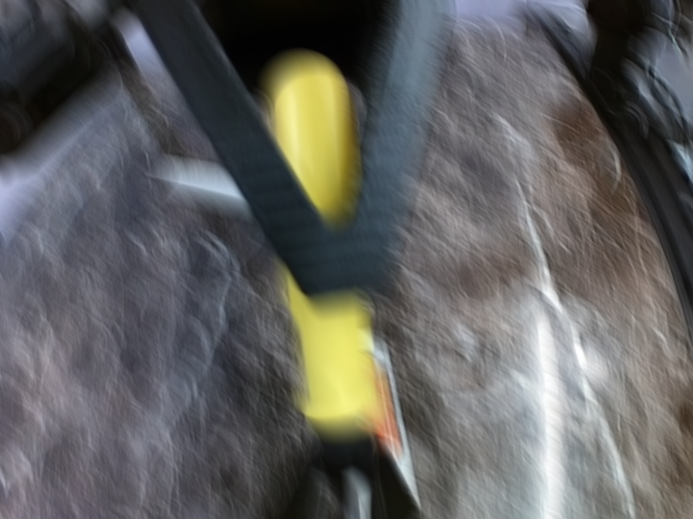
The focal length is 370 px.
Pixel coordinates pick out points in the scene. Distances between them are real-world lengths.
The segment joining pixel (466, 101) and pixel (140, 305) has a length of thirty-four centimetres.
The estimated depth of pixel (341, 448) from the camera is eight centimetres.
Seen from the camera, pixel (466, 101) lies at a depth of thirty-two centimetres.
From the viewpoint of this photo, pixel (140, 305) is twenty-five centimetres away.
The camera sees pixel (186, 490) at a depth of eighteen centimetres.
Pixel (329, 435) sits eight centimetres from the camera.
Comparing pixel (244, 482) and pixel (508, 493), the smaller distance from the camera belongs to pixel (508, 493).
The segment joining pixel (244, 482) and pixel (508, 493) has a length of fourteen centimetres.
